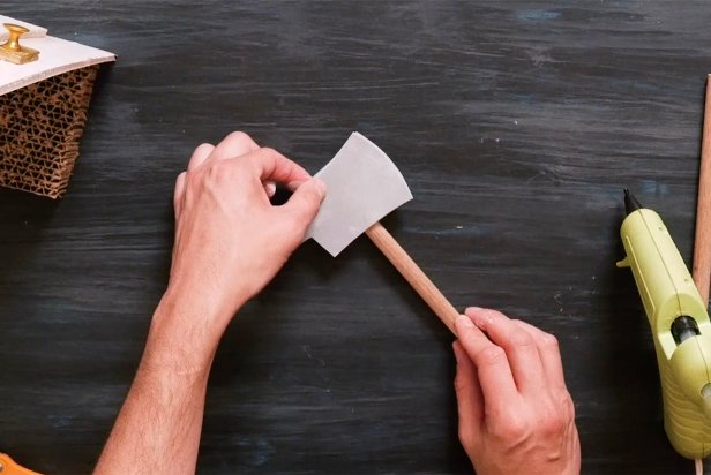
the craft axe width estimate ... 7.1 cm
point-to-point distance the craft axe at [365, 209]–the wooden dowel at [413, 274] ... 5.6 cm
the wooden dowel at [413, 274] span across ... 1.2 cm
